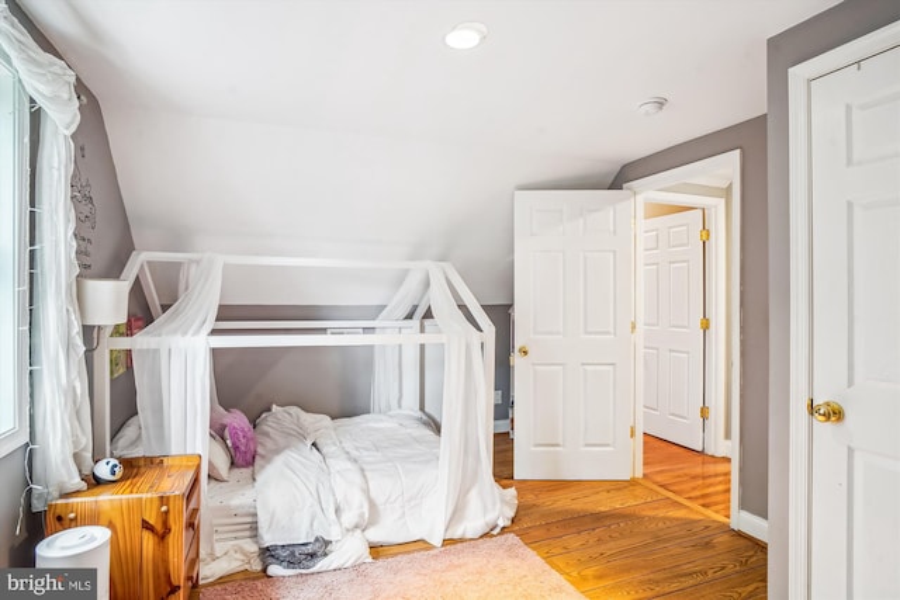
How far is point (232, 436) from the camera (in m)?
2.893
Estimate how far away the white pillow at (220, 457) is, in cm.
263.1
